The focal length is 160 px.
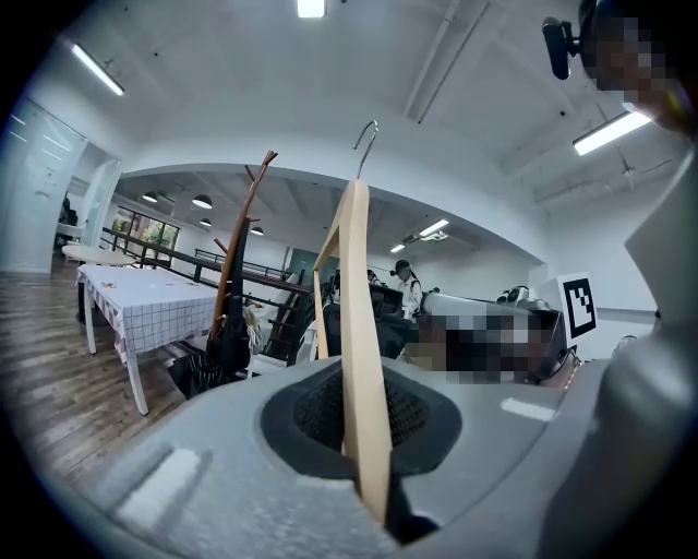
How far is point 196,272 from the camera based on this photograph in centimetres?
142.2

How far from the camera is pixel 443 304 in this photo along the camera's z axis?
0.163 metres

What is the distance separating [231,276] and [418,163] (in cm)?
206.9

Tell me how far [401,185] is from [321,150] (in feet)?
3.131

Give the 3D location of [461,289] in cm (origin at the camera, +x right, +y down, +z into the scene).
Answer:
(306.0, 34.4, 402.6)

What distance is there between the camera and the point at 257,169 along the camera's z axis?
5.051 feet

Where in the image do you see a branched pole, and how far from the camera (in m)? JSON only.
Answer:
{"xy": [227, 274], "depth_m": 0.665}

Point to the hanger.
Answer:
(360,361)

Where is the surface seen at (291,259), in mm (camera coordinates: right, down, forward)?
(-2310, -712, 6230)

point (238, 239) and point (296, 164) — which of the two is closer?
point (238, 239)

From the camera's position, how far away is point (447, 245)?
15.186ft

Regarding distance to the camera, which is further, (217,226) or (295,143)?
(217,226)

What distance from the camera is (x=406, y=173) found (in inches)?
61.66

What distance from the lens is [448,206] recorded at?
159.0 cm

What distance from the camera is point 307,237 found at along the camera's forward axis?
19.724 ft

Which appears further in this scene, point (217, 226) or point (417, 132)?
point (217, 226)

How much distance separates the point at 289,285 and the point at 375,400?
5.179ft

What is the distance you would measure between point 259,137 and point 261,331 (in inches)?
86.92

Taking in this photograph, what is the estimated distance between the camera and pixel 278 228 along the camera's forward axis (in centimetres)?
591.4
